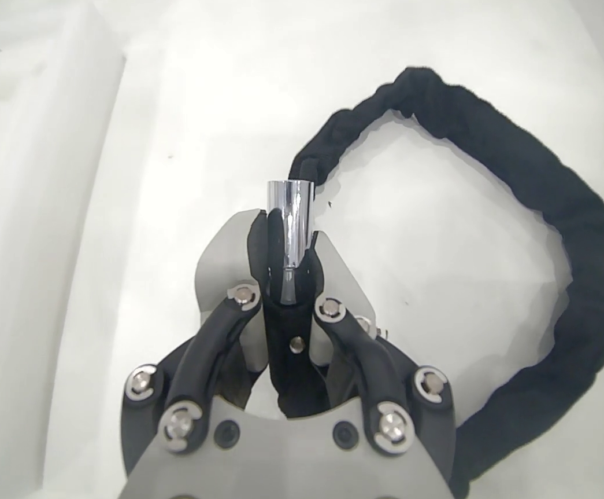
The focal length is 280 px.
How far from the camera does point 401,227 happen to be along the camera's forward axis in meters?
0.165

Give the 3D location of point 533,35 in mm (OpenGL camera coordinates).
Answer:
(185, 170, -204)

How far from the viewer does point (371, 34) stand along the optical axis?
20.4 centimetres

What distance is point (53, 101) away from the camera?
146 mm

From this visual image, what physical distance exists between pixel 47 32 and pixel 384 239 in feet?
0.893

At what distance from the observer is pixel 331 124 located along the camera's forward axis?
16.2cm

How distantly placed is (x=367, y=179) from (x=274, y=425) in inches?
5.79

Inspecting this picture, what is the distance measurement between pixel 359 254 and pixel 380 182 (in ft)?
0.160

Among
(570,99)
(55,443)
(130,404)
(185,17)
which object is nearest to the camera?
(130,404)

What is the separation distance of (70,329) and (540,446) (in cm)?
25.9

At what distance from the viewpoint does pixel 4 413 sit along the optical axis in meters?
0.117

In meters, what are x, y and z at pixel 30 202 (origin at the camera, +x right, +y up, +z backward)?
(-0.145, 0.025, -0.134)

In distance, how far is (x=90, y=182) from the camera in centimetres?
17.3

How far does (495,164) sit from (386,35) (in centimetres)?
13.1

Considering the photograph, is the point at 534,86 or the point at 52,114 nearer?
the point at 52,114

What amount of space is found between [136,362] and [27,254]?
0.266 ft

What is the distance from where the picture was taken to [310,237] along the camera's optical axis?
116mm

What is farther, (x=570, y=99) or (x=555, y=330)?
(x=570, y=99)

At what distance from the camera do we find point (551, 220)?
0.157 metres

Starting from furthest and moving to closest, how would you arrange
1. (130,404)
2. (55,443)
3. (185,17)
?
(185,17), (55,443), (130,404)

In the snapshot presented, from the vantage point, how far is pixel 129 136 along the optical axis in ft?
0.604

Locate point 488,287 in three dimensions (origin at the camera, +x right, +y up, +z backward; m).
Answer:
(0.104, -0.021, -0.155)

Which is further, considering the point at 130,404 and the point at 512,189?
the point at 512,189
